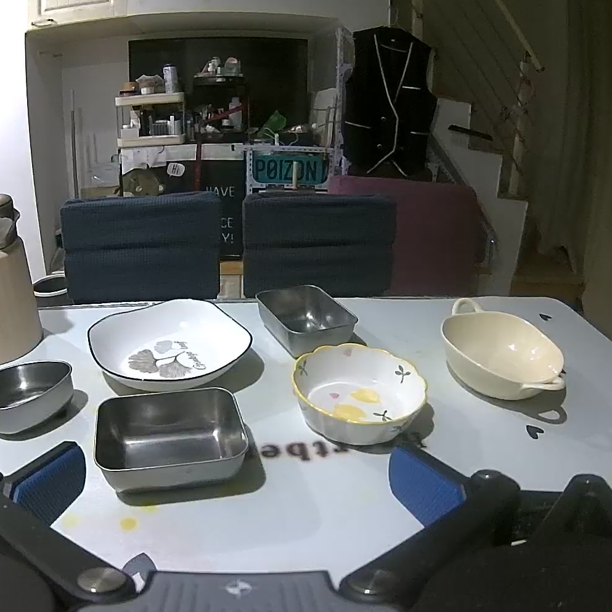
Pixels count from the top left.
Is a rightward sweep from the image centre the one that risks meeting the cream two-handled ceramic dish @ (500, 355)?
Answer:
Yes
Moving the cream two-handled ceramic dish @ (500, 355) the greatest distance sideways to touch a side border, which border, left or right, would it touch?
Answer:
Left
